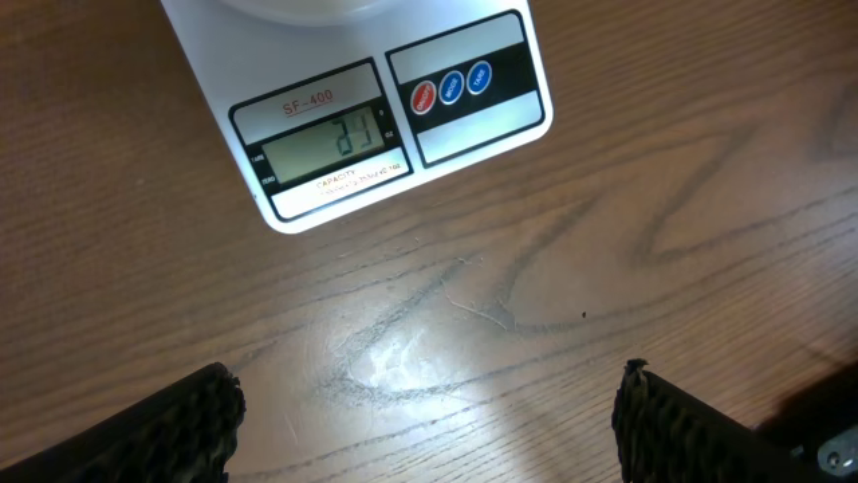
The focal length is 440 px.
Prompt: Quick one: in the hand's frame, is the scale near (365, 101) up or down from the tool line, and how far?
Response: 4.3 centimeters up.

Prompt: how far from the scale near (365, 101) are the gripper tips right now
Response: Roughly 14.3 centimeters.

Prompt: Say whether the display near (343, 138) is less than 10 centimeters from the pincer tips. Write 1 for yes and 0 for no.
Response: 0

